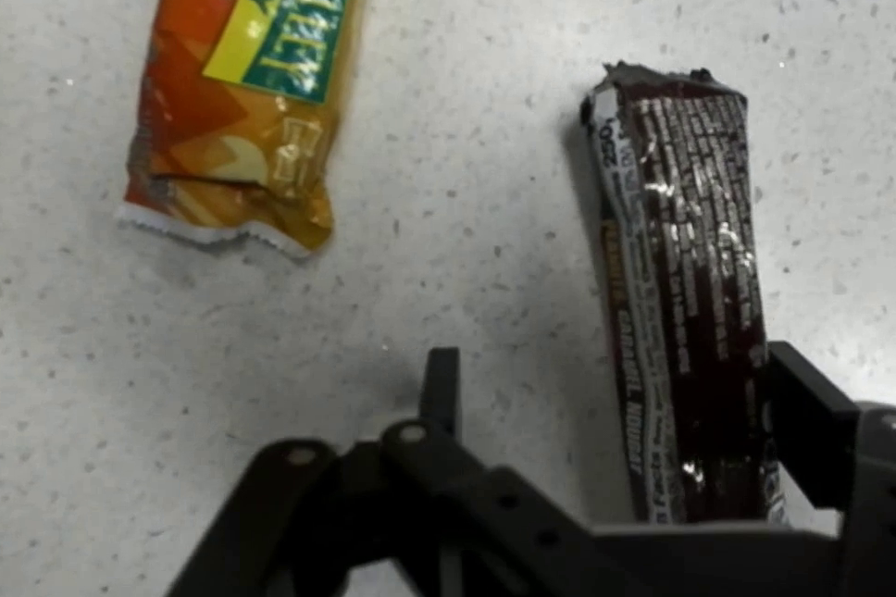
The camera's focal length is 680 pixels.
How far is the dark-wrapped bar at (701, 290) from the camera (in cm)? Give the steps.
Real size ≈ 3.4 cm
Opposite edges: (606, 299), (759, 285)
Size in pixels = √((759 - 606)² + (299 - 285)²) = 154 px
Depth = focal length · real size / size in pixels = 680 · 3.4 / 154 = 15.0 cm
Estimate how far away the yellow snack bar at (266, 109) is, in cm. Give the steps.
Real size ≈ 4.1 cm
Opposite edges: (139, 93), (340, 119)
Size in pixels = √((340 - 139)² + (119 - 93)²) = 203 px
Depth = focal length · real size / size in pixels = 680 · 4.1 / 203 = 13.7 cm
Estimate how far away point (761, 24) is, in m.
0.161
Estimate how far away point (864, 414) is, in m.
0.121
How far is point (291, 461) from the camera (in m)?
0.111
